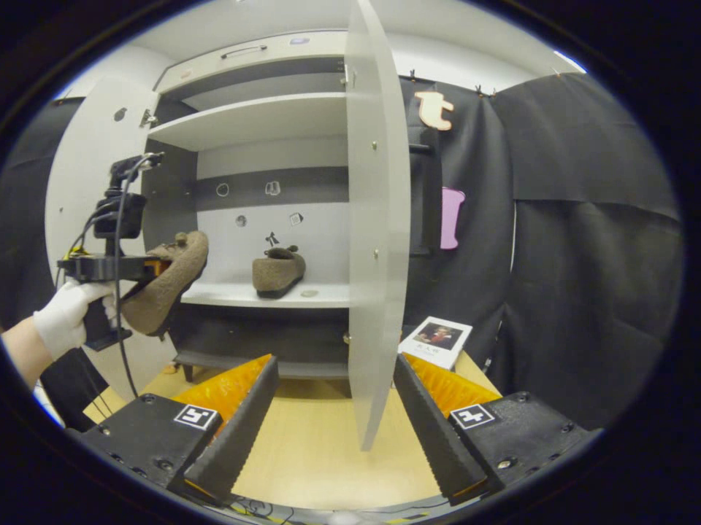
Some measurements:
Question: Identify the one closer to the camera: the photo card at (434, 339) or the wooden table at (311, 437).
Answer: wooden table

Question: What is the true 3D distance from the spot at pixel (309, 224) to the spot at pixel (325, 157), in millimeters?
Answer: 238

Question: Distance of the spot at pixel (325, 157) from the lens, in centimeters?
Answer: 62.8

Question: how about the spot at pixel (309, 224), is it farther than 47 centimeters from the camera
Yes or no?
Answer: Yes.

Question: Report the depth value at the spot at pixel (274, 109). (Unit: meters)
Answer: 0.380

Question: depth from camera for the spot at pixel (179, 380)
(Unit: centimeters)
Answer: 47.4

